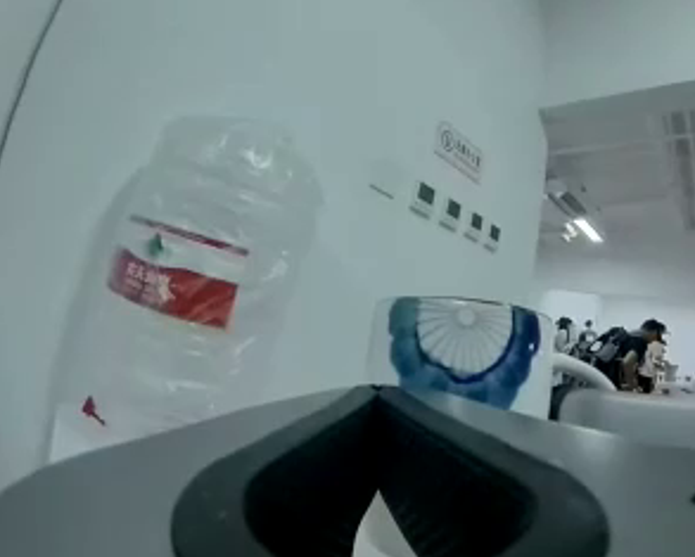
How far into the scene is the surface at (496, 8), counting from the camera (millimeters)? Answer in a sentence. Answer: The estimated depth of the surface at (496, 8) from the camera is 1132 millimeters.
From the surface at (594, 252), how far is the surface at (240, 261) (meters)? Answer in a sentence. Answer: The direct distance between the surface at (594, 252) and the surface at (240, 261) works out to 6.835 meters.
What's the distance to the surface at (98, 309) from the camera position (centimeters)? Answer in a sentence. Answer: In camera coordinates, the surface at (98, 309) has a depth of 41.0 centimeters.
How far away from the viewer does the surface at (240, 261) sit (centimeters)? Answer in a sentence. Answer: From the lens, the surface at (240, 261) is about 41.6 centimeters away.
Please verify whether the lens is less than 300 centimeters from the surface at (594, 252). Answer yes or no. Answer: No
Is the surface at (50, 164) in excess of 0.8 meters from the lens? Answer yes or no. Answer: No
